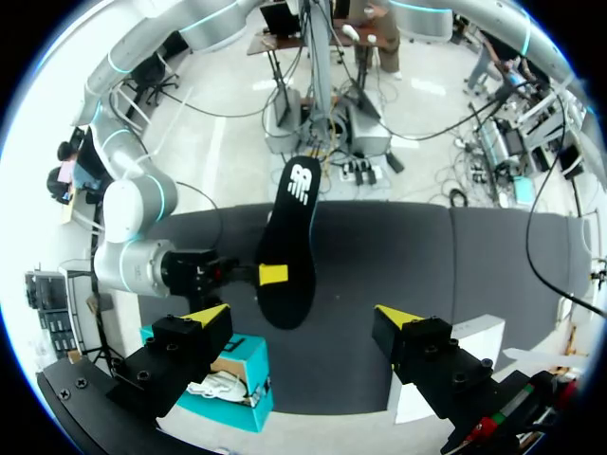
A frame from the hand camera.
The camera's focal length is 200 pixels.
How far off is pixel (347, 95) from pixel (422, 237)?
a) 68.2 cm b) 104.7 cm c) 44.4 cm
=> b
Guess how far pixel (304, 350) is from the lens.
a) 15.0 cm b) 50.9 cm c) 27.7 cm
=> b
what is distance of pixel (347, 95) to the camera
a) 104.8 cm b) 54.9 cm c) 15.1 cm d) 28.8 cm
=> a
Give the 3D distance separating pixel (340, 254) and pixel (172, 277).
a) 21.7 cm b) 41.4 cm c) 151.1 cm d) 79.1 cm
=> b
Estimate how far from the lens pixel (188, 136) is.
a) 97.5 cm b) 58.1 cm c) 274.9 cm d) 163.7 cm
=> d
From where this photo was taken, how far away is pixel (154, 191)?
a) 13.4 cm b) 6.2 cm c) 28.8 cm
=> c
